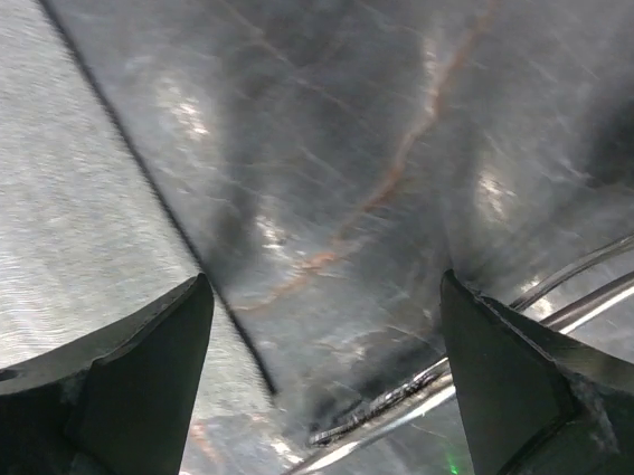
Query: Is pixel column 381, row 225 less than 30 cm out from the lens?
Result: yes
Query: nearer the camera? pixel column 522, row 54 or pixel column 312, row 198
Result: pixel column 522, row 54
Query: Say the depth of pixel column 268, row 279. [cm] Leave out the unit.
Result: 15.5
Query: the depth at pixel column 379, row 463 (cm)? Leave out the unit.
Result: 19.6
